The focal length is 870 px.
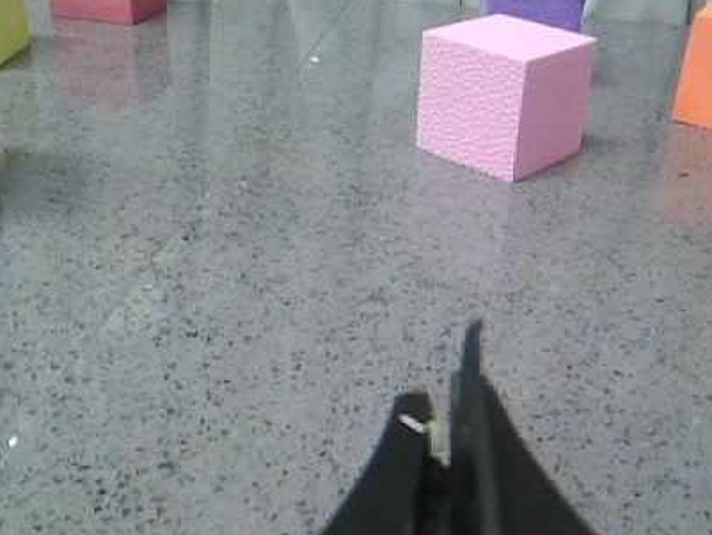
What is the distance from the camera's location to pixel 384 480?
3.56 inches

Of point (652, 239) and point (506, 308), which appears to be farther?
point (652, 239)

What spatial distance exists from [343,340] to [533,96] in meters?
0.167

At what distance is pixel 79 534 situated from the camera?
217 millimetres

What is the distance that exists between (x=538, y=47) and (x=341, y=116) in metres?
0.123

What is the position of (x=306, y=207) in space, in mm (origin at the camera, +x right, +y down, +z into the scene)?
(-21, -26, 374)

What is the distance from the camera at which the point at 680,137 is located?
469 millimetres

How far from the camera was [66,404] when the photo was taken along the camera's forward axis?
25.8 cm

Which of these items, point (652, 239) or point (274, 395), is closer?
point (274, 395)

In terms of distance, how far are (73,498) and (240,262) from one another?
0.123 m

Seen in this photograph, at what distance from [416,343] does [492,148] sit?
14.9 cm

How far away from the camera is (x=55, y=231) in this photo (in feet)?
1.135

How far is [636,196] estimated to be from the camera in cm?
39.6

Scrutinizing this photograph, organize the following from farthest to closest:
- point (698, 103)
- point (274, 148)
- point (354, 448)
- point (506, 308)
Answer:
point (698, 103) → point (274, 148) → point (506, 308) → point (354, 448)

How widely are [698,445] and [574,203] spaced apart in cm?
16.0

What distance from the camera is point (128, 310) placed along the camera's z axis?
0.300 metres

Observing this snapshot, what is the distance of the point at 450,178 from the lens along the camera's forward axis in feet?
1.335

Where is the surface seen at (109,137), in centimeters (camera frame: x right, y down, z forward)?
(-11.9, -6.3, 43.4)

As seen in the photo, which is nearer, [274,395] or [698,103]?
[274,395]

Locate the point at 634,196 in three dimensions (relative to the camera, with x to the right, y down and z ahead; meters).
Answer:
(0.129, -0.033, 0.396)

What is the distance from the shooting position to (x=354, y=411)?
0.257 meters

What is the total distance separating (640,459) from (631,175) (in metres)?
0.209

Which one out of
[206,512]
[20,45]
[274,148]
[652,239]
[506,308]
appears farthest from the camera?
[20,45]
